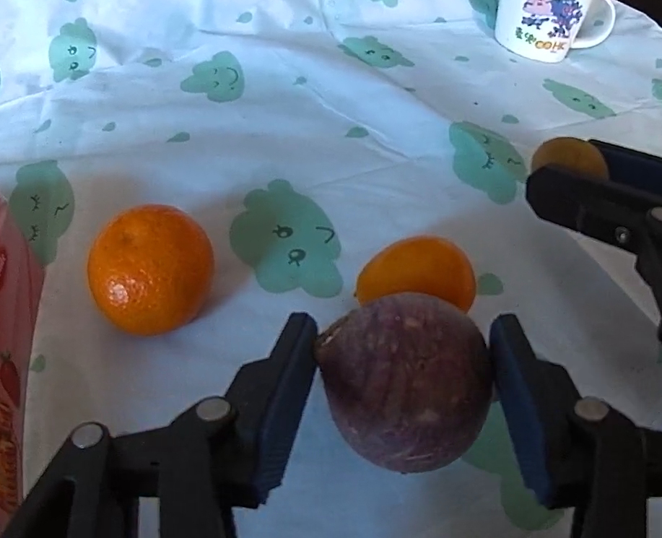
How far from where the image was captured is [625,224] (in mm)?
98

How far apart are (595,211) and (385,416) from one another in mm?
79

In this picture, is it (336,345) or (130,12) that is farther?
(130,12)

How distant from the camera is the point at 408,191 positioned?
20.8 cm

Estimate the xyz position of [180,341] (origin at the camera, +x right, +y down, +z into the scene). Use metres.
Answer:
(-0.054, 0.027, 0.152)

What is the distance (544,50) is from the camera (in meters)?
0.33

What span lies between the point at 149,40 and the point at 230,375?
0.29 metres

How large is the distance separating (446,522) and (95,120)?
0.27 metres

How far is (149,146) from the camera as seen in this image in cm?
22.3

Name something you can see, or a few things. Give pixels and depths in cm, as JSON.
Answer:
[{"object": "purple fruit", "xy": [409, 385], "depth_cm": 9.8}]

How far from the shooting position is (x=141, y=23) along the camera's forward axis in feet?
0.96

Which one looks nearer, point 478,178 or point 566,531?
point 566,531

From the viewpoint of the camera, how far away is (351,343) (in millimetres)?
108

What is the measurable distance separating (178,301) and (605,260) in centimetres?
18.2

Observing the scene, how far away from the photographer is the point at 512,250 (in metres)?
0.18

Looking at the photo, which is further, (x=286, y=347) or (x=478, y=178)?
(x=478, y=178)

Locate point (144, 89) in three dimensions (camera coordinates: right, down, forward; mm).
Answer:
(-131, -114, 262)

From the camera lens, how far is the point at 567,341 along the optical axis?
156 millimetres
